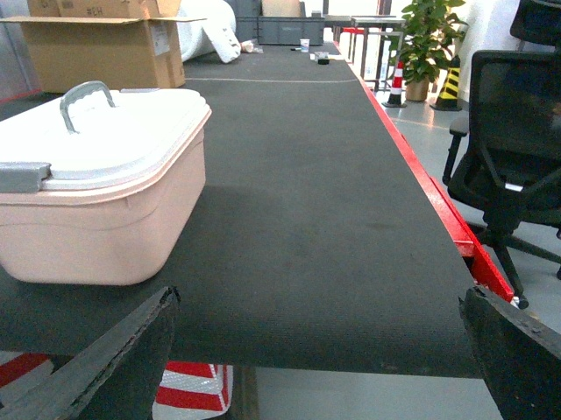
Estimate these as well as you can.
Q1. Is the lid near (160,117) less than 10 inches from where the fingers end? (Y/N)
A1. N

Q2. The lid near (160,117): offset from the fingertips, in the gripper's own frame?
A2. left: 6.9 inches / down: 1.8 inches / forward: 15.1 inches

